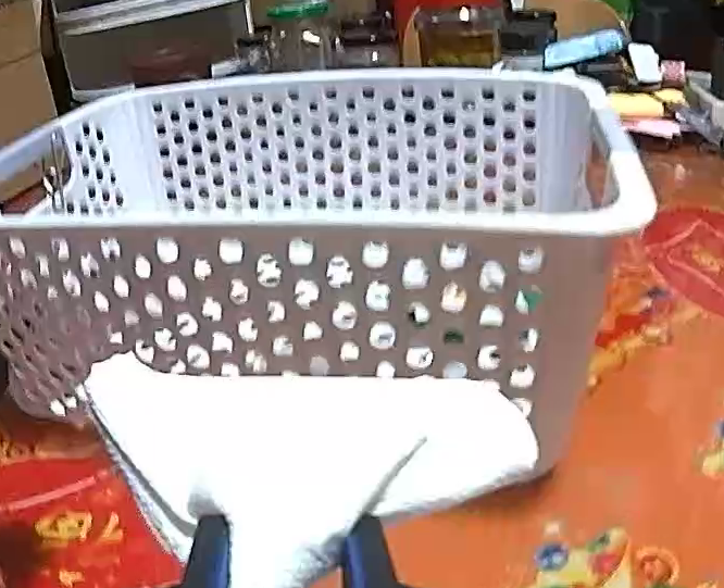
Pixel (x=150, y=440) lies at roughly 13 cm from the camera.
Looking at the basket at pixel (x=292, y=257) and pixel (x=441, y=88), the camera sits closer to the basket at pixel (x=292, y=257).
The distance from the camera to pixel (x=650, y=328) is 36 cm.
